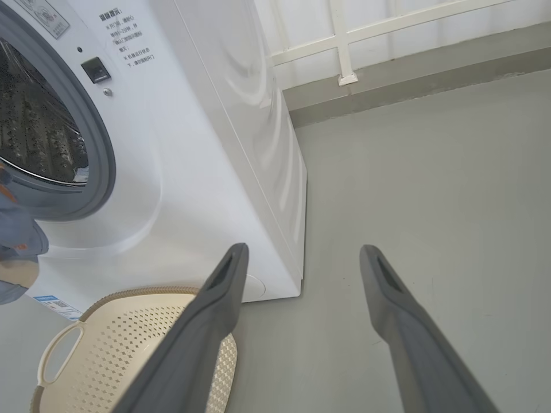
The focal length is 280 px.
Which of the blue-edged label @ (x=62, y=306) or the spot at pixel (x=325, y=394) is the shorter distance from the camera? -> the spot at pixel (x=325, y=394)
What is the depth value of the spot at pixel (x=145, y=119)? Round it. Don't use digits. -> thirty-one centimetres
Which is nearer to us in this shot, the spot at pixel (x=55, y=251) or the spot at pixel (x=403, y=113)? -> the spot at pixel (x=55, y=251)
